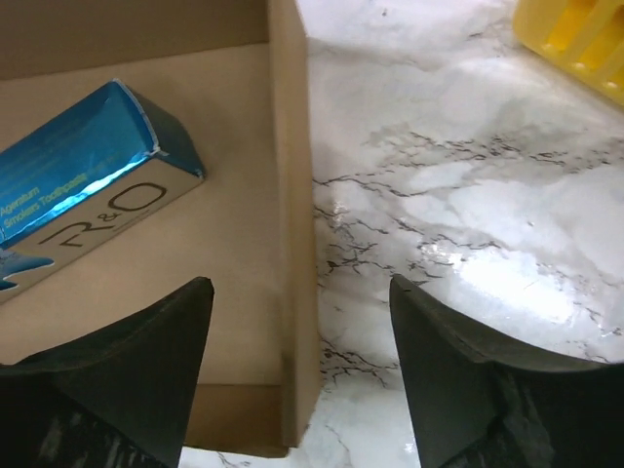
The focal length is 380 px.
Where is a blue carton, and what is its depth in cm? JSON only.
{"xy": [79, 205], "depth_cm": 16.2}
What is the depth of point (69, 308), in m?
0.21
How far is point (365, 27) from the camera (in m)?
0.19
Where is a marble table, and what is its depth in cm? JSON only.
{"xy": [468, 195], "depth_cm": 18.1}
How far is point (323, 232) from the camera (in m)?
0.19
